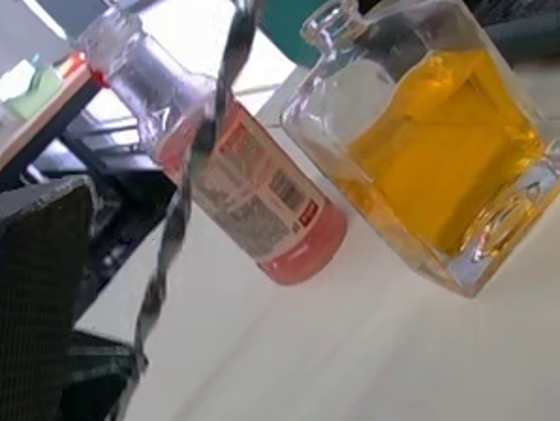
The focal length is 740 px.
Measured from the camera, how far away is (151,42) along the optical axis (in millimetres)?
406

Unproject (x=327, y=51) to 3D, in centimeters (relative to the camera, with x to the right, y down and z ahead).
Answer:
(2.2, -7.3, 33.4)

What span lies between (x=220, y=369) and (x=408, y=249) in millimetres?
148

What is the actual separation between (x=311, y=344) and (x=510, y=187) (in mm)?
137

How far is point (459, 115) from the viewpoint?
33.1cm

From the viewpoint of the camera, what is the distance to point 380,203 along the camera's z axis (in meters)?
0.33

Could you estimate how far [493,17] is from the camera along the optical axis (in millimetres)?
461

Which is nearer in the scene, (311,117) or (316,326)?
(311,117)

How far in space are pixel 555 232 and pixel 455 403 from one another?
0.09 metres

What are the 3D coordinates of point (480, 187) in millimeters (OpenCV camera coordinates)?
(92, -11, 341)

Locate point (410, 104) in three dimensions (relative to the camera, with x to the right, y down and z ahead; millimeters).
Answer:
(58, -47, 325)

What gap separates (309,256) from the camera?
1.464 ft

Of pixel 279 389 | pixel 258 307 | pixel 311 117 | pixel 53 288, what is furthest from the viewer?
pixel 258 307

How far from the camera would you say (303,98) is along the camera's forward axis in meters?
0.34

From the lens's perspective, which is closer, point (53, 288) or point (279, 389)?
point (53, 288)

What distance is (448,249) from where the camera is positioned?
0.34m

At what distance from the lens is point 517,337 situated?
12.50 inches

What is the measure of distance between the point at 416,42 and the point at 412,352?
144 millimetres

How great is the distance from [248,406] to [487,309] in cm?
14.1

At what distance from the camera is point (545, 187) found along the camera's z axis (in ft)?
1.17

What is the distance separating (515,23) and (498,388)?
22.3 cm

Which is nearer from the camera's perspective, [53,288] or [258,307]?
[53,288]

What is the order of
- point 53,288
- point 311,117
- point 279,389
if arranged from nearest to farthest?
point 53,288, point 311,117, point 279,389
